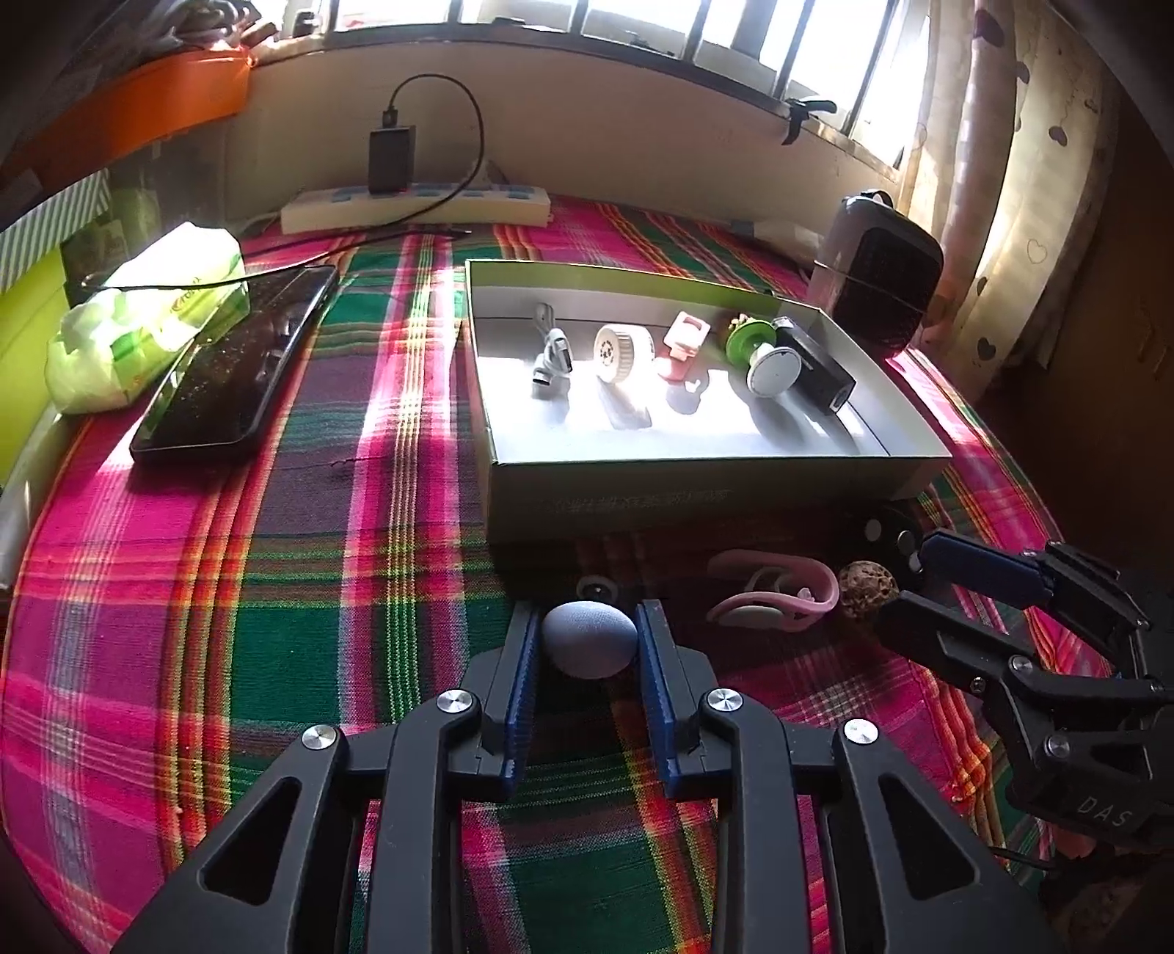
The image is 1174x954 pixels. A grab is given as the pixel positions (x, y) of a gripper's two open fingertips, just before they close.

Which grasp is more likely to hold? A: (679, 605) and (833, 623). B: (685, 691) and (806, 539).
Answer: A

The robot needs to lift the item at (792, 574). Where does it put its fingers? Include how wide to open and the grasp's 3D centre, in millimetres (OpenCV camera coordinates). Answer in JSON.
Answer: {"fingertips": [[651, 610], [843, 597]], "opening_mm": 82, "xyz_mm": [60, 36, 144]}

